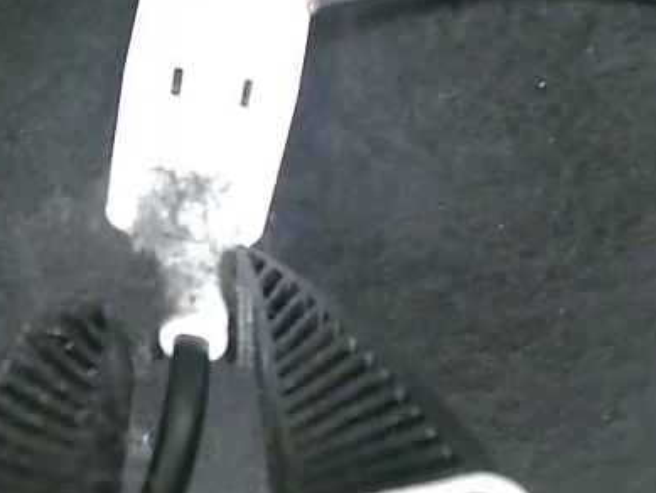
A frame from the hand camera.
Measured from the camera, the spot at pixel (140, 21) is 0.13m away.
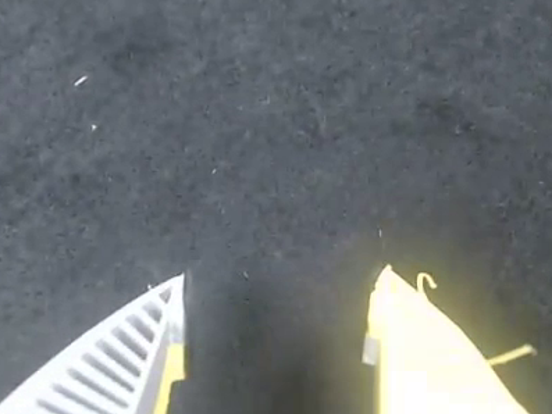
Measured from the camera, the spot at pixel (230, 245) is 0.14m away.
